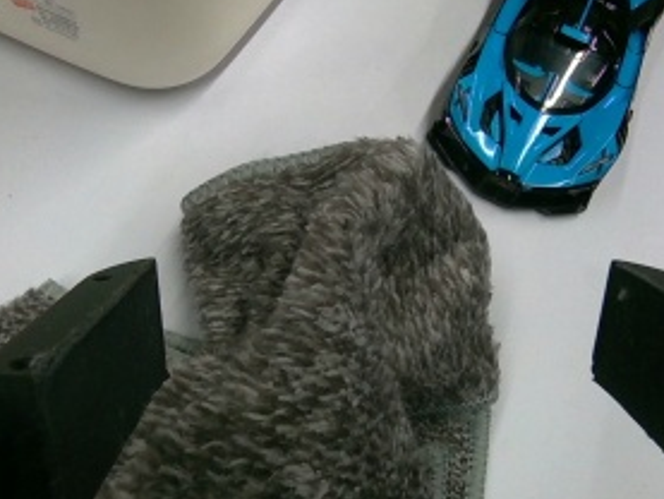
**Estimate, in the real 3D scene, the distance from pixel column 607, row 17 to the cloth located at column 341, row 322. Tell me briefly.**
19.2 cm or so.

**Estimate, in the real 3D scene, the distance from pixel column 168, row 303 to pixel column 492, row 173. Tell me briefly.**
12.3 cm or so.

**Estimate, in the real 3D scene, the distance from pixel column 459, row 176 to pixel column 147, row 207. Tell me briefly.**
11.8 cm or so.

**Estimate, in the real 3D scene, the distance from pixel column 233, row 370 to pixel column 22, row 320. Tell me briefly.**
7.8 cm or so.

**More than 20 cm between the camera and the cloth located at column 341, row 322?**
No

**Estimate the distance from the camera to pixel column 607, row 17. Answer in a sentence.**
It's about 21.1 cm away.

**what is distance of pixel column 147, row 207 to the camera
Tell me briefly.**
Maybe 18.5 cm.

